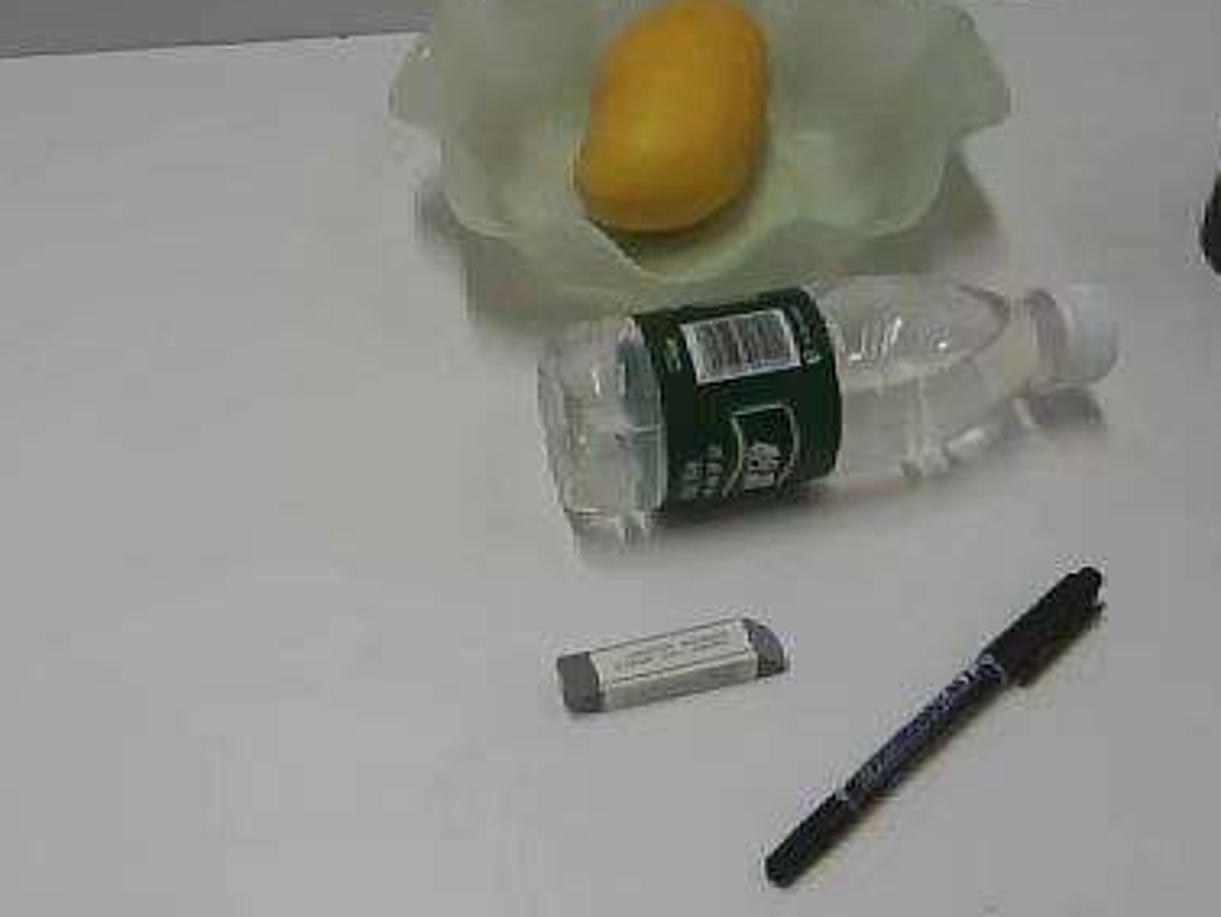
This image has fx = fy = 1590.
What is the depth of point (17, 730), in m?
0.45
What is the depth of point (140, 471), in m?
0.52
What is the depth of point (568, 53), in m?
0.63
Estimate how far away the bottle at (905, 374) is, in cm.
48.8
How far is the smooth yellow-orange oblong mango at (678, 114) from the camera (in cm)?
58.5
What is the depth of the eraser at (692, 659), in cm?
46.3
